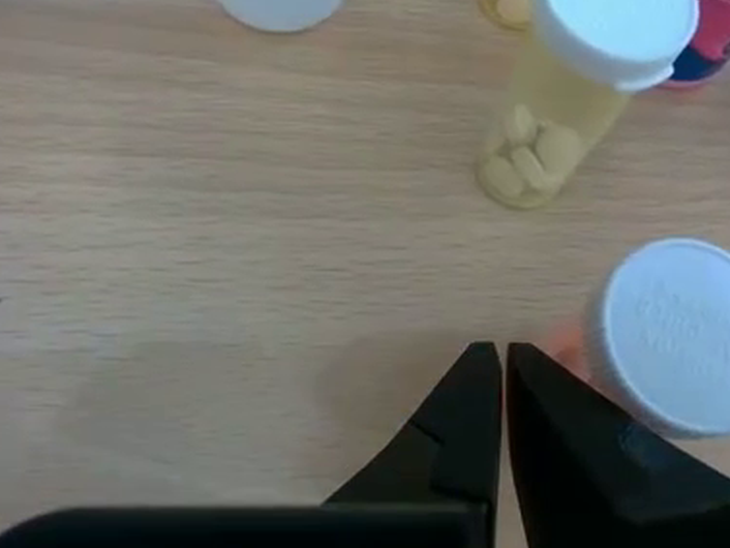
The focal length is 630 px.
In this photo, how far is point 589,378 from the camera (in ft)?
0.267

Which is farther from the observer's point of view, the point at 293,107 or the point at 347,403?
the point at 293,107

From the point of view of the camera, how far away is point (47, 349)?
0.131 meters

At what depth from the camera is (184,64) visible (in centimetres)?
15.4

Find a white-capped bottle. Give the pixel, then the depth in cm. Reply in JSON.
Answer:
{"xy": [690, 335], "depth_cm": 7.5}

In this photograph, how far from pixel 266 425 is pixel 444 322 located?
42mm

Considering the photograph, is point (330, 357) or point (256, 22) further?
point (256, 22)

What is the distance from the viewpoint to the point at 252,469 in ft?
0.410

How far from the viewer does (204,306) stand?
135 millimetres

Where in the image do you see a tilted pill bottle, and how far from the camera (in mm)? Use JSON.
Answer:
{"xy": [585, 59], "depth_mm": 92}

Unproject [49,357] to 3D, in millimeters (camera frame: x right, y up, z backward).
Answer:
(-60, -16, -130)

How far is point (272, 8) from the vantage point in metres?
0.151

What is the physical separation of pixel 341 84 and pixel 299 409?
0.078 m

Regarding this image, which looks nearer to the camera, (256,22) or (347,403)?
(347,403)

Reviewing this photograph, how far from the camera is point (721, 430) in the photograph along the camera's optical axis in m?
0.072

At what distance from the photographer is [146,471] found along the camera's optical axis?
0.124m

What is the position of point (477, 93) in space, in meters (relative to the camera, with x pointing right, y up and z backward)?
(0.029, 0.045, -0.156)

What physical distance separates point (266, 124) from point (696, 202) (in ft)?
0.353
